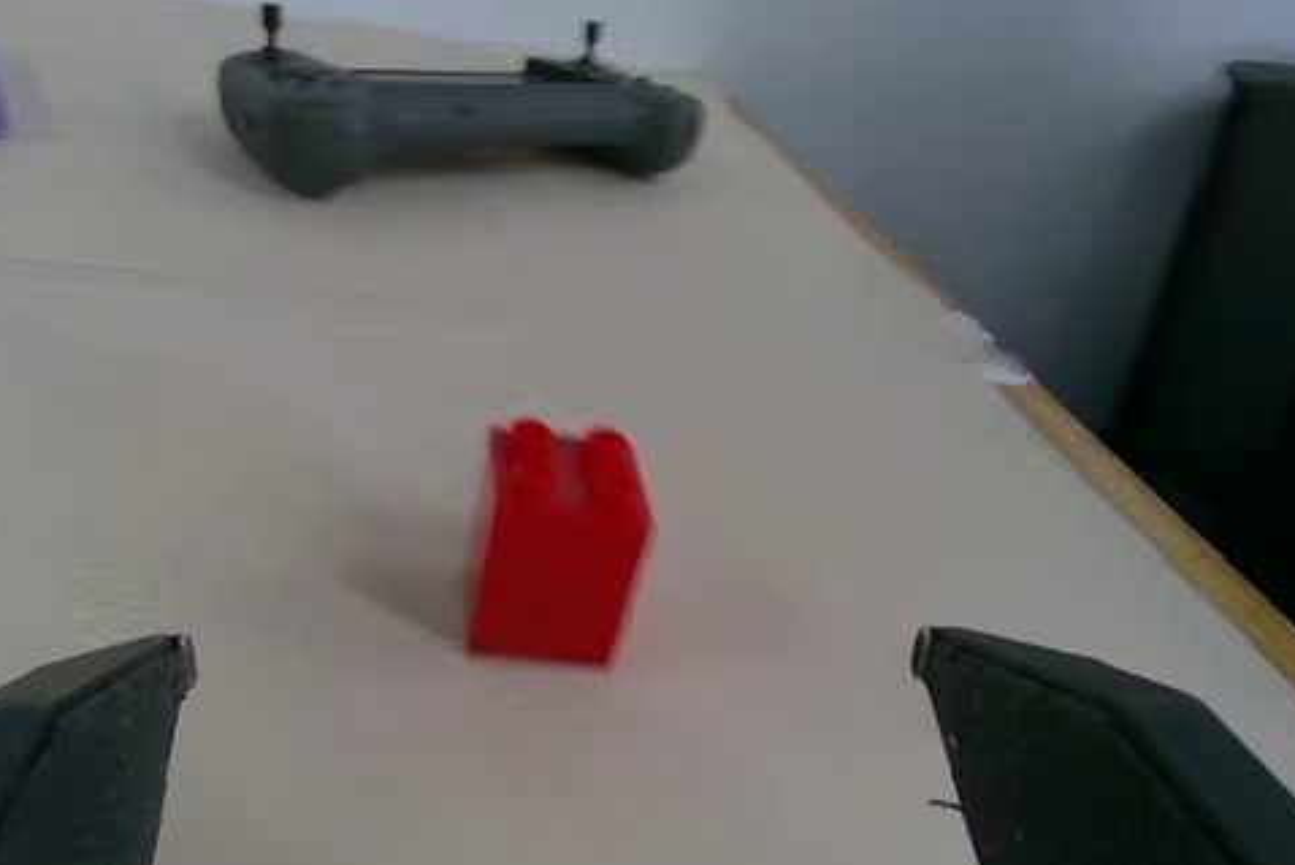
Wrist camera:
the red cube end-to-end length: 0.050 meters
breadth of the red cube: 0.033 meters
